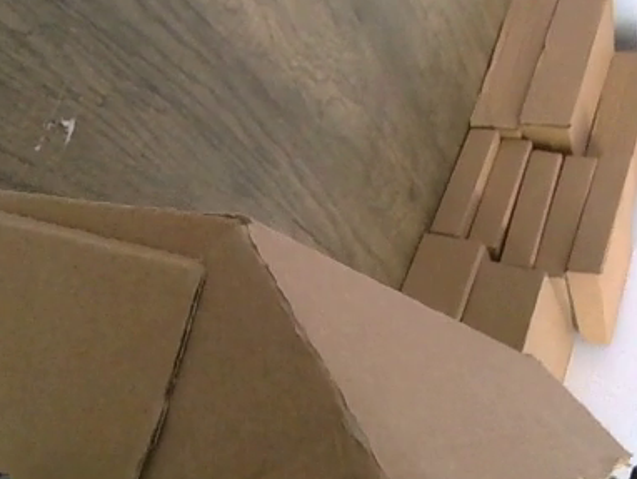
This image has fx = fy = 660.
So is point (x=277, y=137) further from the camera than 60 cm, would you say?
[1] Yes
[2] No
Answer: [2]
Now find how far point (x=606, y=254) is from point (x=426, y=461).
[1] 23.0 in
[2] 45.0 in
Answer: [1]
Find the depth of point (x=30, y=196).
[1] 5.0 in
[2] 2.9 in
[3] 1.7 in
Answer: [1]
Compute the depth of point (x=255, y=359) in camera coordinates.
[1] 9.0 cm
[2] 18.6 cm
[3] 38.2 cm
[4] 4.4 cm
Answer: [1]
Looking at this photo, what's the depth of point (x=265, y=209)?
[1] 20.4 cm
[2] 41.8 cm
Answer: [2]
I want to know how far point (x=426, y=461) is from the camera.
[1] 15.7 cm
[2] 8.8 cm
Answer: [2]
